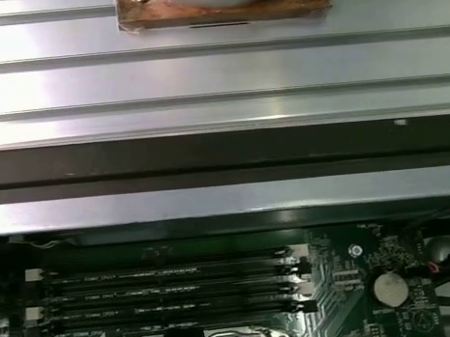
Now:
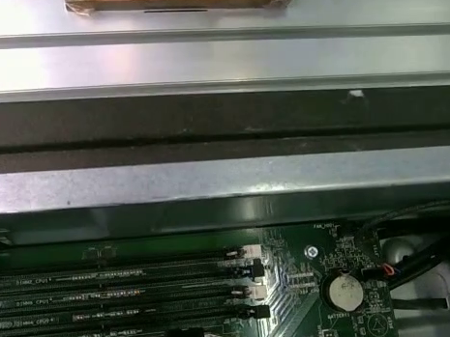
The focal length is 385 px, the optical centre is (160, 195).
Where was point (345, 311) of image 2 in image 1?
[390, 307]
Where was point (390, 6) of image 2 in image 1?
[432, 8]
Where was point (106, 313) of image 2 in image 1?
[165, 307]
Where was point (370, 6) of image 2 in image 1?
[410, 9]
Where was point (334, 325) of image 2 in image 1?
[379, 320]
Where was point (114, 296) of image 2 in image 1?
[172, 292]
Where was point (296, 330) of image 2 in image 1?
[342, 324]
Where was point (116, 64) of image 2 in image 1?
[166, 78]
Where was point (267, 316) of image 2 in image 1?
[315, 310]
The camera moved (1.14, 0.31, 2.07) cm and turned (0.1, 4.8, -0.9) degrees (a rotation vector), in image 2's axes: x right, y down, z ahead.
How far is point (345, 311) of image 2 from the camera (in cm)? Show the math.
Match in image 1: (390, 307)
Lens distortion: small
Without the rotation = (390, 307) rotated by (-0.1, -4.8, 0.9) degrees = (347, 306)
Shift in y = 306 - 311 = -5 px, too small to triangulate
Estimated depth ~ 21.2 cm
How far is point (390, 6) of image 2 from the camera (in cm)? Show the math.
Match in image 1: (432, 8)
Lens distortion: small
Without the rotation = (432, 8) rotated by (-0.1, -4.8, 0.9) degrees = (389, 23)
Shift in y = 23 - 6 = 17 px
Pixels from centre = 23 - 195 = -172 px
Depth = (focal length * move down - pixels from centre * move ahead) / shift = (385 * 0.31 - (-172) * 2.07) / 17 = (119.35 - (-356.04)) / 17 = 475.39 / 17 = 28.0 cm
